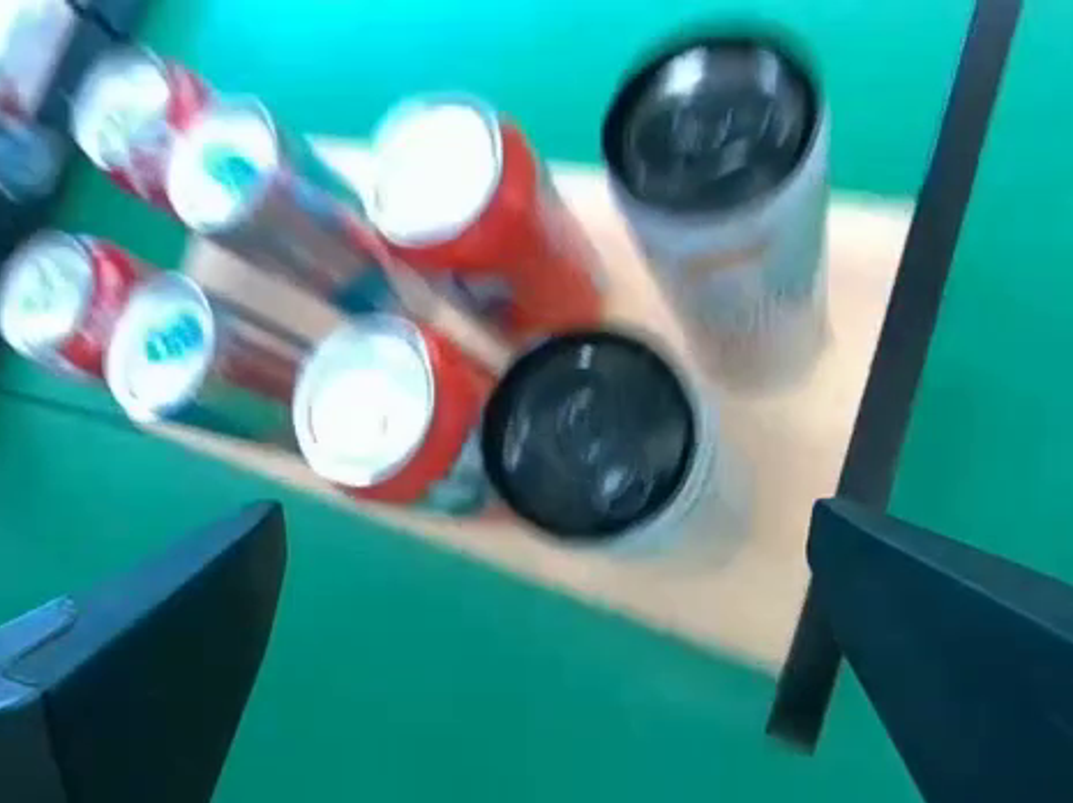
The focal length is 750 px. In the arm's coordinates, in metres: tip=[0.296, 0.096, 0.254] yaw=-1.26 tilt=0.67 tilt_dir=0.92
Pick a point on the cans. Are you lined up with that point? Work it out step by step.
Cans: at (594, 439)
Where the gripper would land if lowered vertically: (747, 551)
Offset right in the picture ≈ -0.015 m
Offset up in the picture ≈ 0.025 m
Picture right, in the arm's axes = (cos(yaw), sin(yaw)) = (cos(-1.26), sin(-1.26)) = (0.306, -0.952)
Picture up, in the arm's axes = (-sin(yaw), cos(yaw)) = (0.952, 0.306)
Move = offset right * picture right + offset up * picture up = -0.015 * (0.306, -0.952) + 0.025 * (0.952, 0.306) = (0.019, 0.022) m
New position = tip + move = (0.296, 0.096) + (0.019, 0.022) = (0.315, 0.118) m
Distance to move = sqrt(0.019^2 + 0.022^2) = 0.029 m
Lined up (within 0.02 m)? 0.029 >= 0.02, so no
